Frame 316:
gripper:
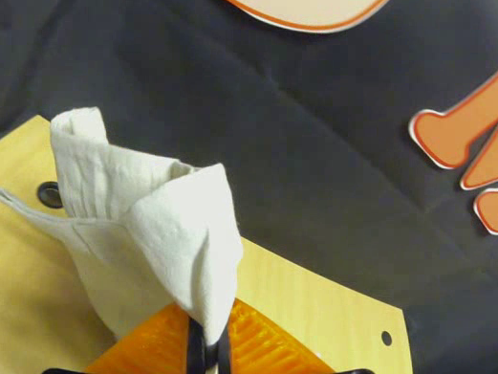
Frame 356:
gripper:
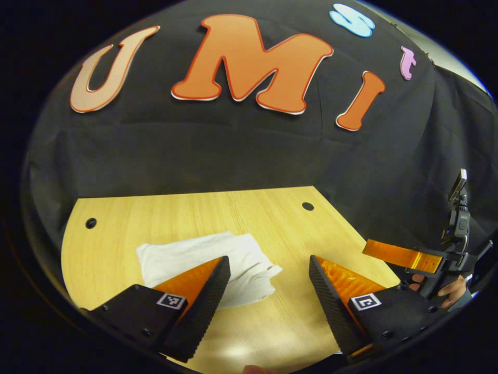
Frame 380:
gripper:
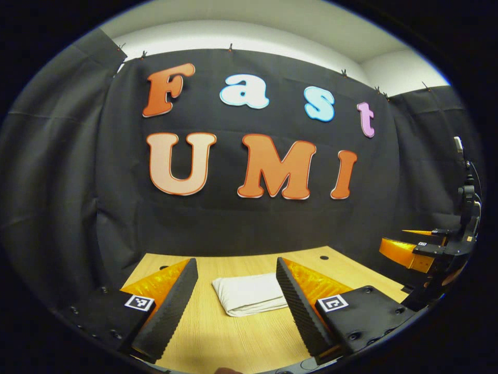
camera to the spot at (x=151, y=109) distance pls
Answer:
23.8 in.
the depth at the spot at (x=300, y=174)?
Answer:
31.1 in.
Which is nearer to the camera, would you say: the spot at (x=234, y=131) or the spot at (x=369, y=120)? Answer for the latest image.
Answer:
The spot at (x=234, y=131).
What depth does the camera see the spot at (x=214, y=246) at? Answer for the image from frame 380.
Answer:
31.4 in.
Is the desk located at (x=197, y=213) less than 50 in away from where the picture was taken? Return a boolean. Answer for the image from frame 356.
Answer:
True
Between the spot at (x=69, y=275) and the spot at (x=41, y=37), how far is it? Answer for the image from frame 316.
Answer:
17.7 in.
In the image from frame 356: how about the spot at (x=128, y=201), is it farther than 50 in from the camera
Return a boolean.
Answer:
False
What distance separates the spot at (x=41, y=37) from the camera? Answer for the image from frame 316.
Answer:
14.6 in.
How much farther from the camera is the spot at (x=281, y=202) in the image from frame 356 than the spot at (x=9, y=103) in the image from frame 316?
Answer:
10.3 in.
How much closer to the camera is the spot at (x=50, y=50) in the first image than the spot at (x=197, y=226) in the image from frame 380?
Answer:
14.2 in.
